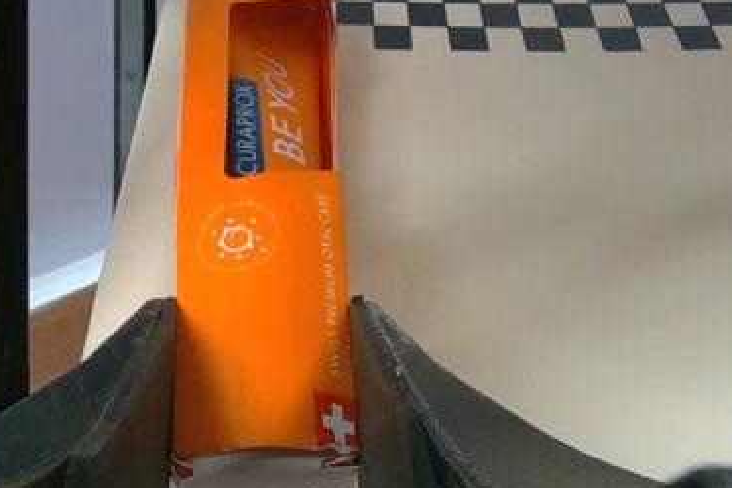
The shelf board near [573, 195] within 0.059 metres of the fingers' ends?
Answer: no
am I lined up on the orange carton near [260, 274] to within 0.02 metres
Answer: yes
